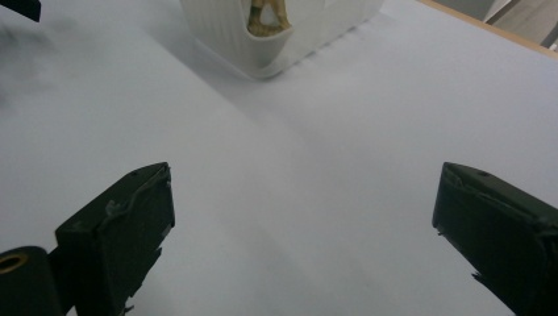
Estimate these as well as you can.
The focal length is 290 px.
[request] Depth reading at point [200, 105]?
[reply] 26.2 cm.
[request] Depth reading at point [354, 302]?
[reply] 16.7 cm.
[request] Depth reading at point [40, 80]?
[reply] 28.2 cm.
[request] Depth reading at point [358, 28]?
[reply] 34.1 cm.
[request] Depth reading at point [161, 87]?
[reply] 27.7 cm.
